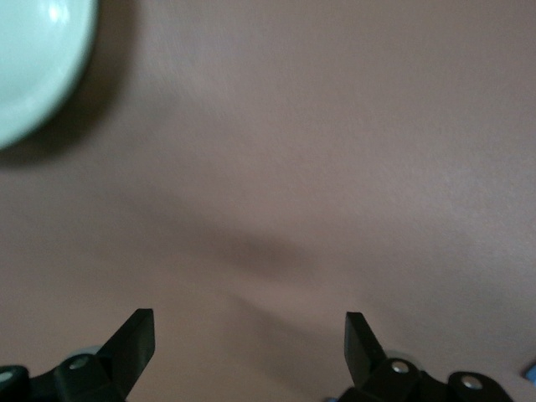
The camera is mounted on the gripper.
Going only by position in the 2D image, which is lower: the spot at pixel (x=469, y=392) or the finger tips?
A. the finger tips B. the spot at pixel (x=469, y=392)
B
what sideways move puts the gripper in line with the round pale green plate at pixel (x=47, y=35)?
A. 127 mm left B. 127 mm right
A
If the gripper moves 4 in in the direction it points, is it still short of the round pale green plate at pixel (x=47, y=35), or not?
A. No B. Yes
A
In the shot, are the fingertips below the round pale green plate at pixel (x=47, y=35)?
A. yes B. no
A
